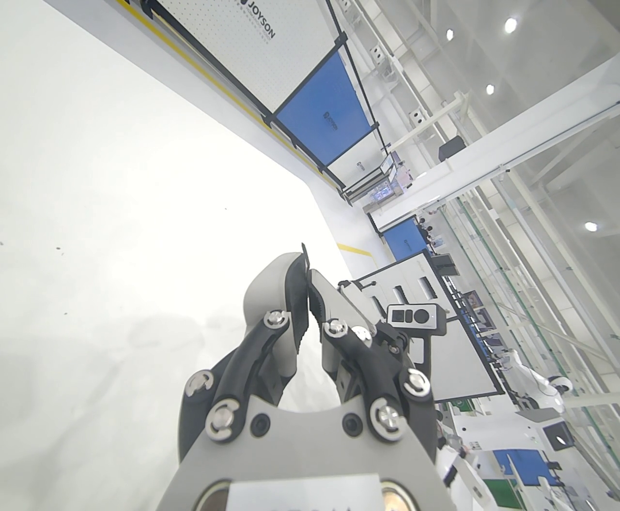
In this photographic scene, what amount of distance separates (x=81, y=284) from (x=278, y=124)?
2.782m

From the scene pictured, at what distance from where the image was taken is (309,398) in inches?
11.70

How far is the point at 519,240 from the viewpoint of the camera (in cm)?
438.0

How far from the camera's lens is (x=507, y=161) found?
3117mm

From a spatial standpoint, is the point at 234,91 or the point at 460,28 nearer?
the point at 234,91

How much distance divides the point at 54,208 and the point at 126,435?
0.581 feet

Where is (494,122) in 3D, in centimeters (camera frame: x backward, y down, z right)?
(-393.0, -271.7, 341.4)

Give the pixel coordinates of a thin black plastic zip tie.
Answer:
[306, 251]

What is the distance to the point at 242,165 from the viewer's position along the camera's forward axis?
42.9 cm

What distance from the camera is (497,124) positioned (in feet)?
12.785

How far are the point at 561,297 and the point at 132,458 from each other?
628.3 cm

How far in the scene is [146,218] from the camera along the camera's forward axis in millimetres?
224

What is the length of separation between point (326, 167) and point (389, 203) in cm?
162.7

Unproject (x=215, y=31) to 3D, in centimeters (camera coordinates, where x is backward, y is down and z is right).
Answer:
(-157.6, -175.9, -68.4)

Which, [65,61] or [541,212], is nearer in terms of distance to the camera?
[65,61]

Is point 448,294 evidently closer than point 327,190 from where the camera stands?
Yes

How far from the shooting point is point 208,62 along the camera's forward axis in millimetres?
1780

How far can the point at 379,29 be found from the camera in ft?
15.275
